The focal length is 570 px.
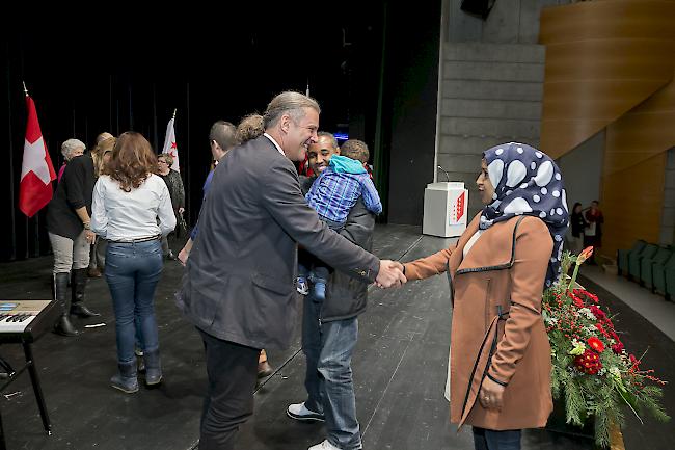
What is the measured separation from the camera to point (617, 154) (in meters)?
13.5

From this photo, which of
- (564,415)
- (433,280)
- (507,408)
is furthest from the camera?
(433,280)

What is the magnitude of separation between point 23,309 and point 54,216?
1.72 meters

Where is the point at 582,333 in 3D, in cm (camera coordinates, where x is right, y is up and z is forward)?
(106, -47, 247)

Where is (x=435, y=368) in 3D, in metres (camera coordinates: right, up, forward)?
(0.58, -0.85, 3.38)

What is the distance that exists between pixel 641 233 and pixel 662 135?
2168mm

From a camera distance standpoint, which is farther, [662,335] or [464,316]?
[662,335]

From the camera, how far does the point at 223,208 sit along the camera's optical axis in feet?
5.38

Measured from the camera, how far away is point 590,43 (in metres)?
11.6

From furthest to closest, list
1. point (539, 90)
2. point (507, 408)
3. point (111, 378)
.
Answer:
point (539, 90) → point (111, 378) → point (507, 408)

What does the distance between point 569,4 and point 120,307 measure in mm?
11918

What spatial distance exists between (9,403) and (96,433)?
1.89 feet

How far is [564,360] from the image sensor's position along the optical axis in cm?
243

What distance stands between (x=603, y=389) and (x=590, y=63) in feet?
35.8

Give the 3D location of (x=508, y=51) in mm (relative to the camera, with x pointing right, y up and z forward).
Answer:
(3561, 3615, 11906)

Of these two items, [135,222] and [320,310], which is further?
[135,222]

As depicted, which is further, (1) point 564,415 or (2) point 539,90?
(2) point 539,90

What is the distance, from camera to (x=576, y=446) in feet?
8.18

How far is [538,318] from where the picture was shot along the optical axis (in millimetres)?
1543

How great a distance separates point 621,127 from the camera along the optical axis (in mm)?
13367

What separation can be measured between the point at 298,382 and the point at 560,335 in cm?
136

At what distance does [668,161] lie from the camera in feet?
40.2

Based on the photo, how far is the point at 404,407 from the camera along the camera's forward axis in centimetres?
282
